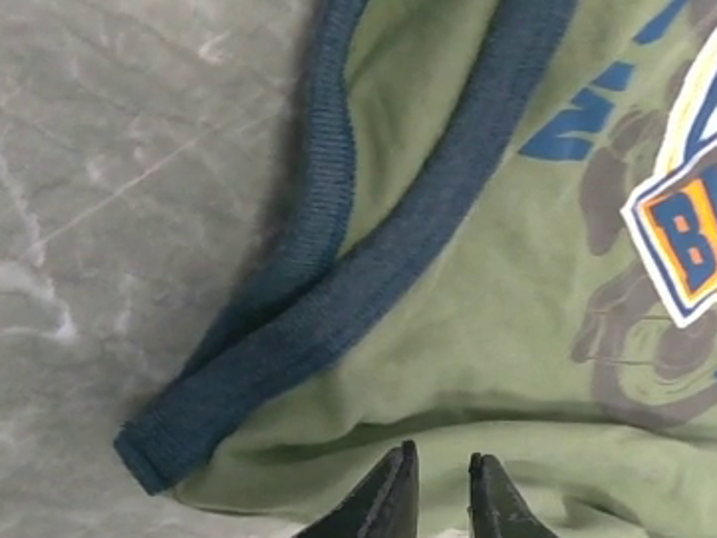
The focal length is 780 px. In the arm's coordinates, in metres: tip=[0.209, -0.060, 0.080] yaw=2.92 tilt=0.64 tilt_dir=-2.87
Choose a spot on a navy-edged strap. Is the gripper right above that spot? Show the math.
Navy-edged strap: pixel (169, 439)
Where the gripper would land: (334, 347)
Gap right in the picture ≈ -0.040 m
Gap up in the picture ≈ -0.017 m
Picture right, in the arm's axes = (cos(yaw), sin(yaw)) = (cos(2.92), sin(2.92)) = (-0.976, 0.220)
Picture up, in the arm's axes = (-sin(yaw), cos(yaw)) = (-0.220, -0.976)
Move = gap right × picture right + gap up × picture up = -0.040 × (-0.976, 0.220) + (-0.017) × (-0.220, -0.976) = (0.043, 0.008) m
Target = tip + move = (0.209, -0.060) + (0.043, 0.008) = (0.252, -0.052) m
Distance to move = √(0.043² + 0.008²) = 0.044 m
Lined up (within 0.02 m)? 0.044 ≥ 0.02, so no
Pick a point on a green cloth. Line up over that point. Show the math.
Green cloth: pixel (537, 350)
Where the gripper would land: (334, 347)
Gap right in the picture ≈ 0.075 m
Gap up in the picture ≈ -0.035 m
Picture right, in the arm's axes = (cos(yaw), sin(yaw)) = (cos(2.92), sin(2.92)) = (-0.976, 0.220)
Picture up, in the arm's axes = (-sin(yaw), cos(yaw)) = (-0.220, -0.976)
Move = gap right × picture right + gap up × picture up = 0.075 × (-0.976, 0.220) + (-0.035) × (-0.220, -0.976) = (-0.066, 0.051) m
Target = tip + move = (0.209, -0.060) + (-0.066, 0.051) = (0.143, -0.009) m
Distance to move = √((-0.066)² + 0.051²) = 0.083 m
Already lined up (within 0.02 m)? 0.083 ≥ 0.02, so no
